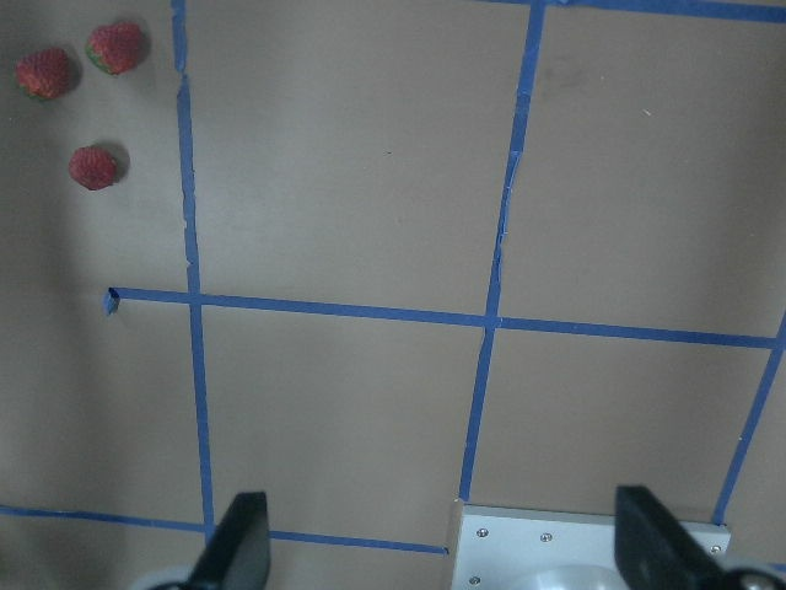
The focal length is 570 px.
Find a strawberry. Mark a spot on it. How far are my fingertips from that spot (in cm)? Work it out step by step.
Where the fingertips would meet: at (438, 502), depth ≈ 16.0 cm
Strawberry: at (113, 48), depth ≈ 37.4 cm
Forward = object depth − fingertip depth = 37.4 − 16.0 = 21.4 cm
Right of the fingertips ≈ -19.7 cm
Down from the fingertips ≈ -22.1 cm
Straight-line distance = √(forward² + right² + down²) = √(21.4² + (-19.7)² + (-22.1)²) = 36.5 cm
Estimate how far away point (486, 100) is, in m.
0.402
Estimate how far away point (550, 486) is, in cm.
52.2
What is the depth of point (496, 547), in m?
0.535
